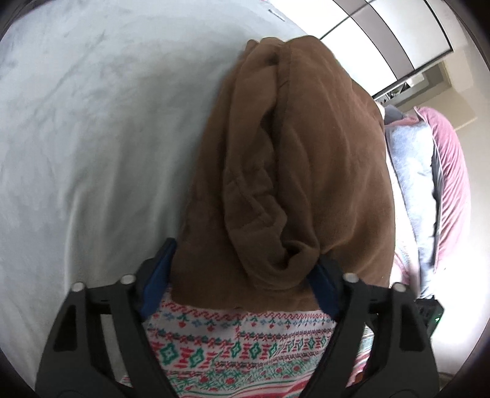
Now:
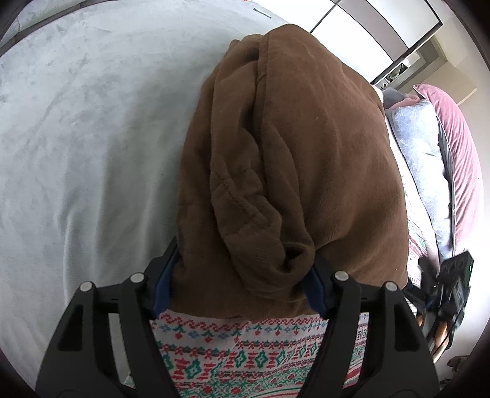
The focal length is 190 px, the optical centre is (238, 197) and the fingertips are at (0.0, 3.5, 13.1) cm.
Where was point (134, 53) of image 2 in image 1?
[153, 37]
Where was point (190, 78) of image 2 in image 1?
[207, 71]
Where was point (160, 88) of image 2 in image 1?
[177, 76]
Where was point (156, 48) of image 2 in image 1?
[175, 36]
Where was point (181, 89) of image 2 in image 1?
[198, 81]
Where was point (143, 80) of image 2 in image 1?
[161, 66]
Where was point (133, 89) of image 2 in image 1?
[151, 73]
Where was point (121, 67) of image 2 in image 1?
[140, 49]
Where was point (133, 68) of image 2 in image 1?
[152, 52]
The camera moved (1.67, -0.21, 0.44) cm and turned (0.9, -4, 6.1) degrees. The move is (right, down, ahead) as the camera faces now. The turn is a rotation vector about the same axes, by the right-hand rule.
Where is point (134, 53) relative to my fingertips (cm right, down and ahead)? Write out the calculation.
In image 1: (153, 37)
Lens distortion: too large to triangulate
Depth by eye ≈ 15.4 cm
Right of the camera ≈ -12.7 cm
Down from the camera ≈ -17.6 cm
Offset = (right, down, depth) - fingertips = (-12.7, -17.6, 15.4) - (0.0, 3.5, 13.1) = (-12.7, -21.1, 2.3) cm
Would closing now pinch that exact spot? no
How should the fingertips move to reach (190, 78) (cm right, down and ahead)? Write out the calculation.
In image 1: (207, 71)
Lens distortion: noticeable, but triangulation still works here
Without the rotation = (207, 71) rotated by (-0.9, 4, -6.1) degrees = (208, 80)
Disparity in x = 208 - 190 = 18 px
Pixels from centre = 208 - 238 = -30 px
Depth = (focal length × move right - pixels from centre × move ahead) / disparity = (190 × 1.67 - (-30) × 0.44) / 18 = (317.3 - (-13.2)) / 18 = 330.5 / 18 = 18.4 cm
Right of the camera ≈ -5.5 cm
Down from the camera ≈ -13.9 cm
Offset = (right, down, depth) - fingertips = (-5.5, -13.9, 18.4) - (0.0, 3.5, 13.1) = (-5.5, -17.4, 5.3) cm
Would closing now pinch that exact spot? no
